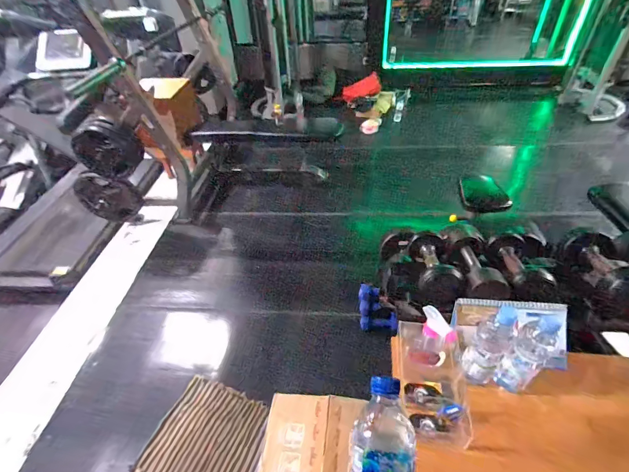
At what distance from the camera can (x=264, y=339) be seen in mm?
1788

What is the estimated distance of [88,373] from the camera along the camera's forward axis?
67.26 inches

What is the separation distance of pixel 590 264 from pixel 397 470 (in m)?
0.927

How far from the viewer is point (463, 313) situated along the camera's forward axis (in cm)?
80.8

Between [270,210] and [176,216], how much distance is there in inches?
29.66

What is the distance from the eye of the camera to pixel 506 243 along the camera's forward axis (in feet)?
3.167

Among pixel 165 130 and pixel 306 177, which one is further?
pixel 306 177

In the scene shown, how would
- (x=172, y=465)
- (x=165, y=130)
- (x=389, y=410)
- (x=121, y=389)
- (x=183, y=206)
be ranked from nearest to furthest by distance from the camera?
(x=389, y=410)
(x=172, y=465)
(x=121, y=389)
(x=165, y=130)
(x=183, y=206)

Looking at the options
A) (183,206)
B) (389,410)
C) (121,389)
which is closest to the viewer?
(389,410)

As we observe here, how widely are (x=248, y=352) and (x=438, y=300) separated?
121.7 centimetres

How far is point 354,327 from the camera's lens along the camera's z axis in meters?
1.776

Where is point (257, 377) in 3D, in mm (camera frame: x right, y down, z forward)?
(-280, 701, 1662)

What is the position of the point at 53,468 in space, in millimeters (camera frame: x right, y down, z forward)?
(-1157, 1030, 1489)

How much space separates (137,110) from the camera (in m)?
2.179

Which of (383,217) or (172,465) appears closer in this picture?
(172,465)

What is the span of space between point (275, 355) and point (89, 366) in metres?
0.999

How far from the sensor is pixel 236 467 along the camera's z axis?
1.426 metres

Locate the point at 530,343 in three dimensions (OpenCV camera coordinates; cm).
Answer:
(42.5, 21.1, 66.1)

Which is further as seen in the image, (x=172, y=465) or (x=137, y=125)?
(x=137, y=125)

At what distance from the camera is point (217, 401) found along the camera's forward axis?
5.282 ft

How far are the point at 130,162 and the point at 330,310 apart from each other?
1.725 meters

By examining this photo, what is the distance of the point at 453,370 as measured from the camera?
0.788 metres

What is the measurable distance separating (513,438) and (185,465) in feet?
4.342
